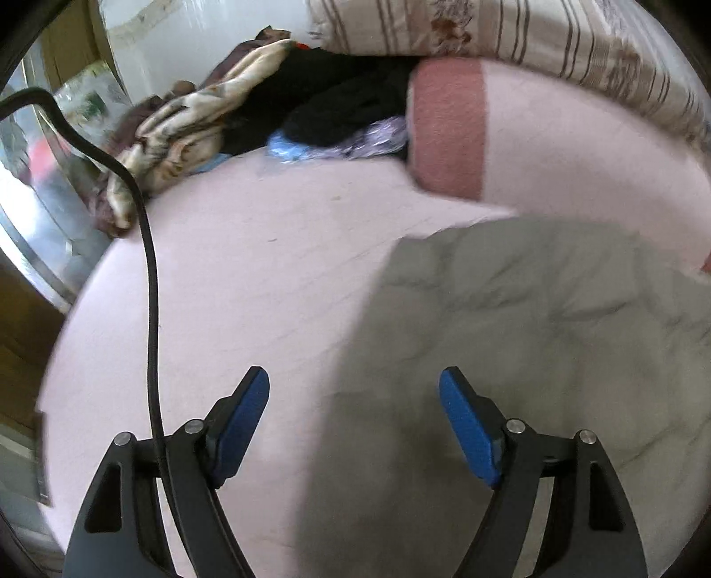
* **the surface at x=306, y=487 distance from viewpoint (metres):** 0.160
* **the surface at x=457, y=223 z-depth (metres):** 0.312
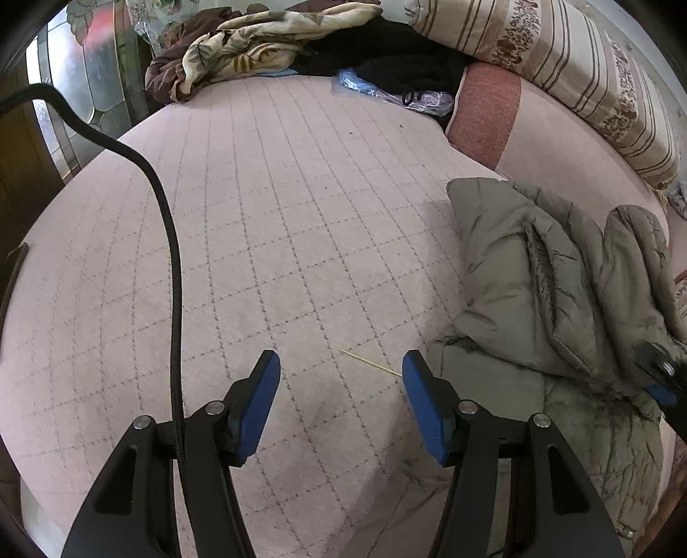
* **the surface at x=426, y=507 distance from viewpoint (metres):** 0.100
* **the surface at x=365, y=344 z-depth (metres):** 0.179
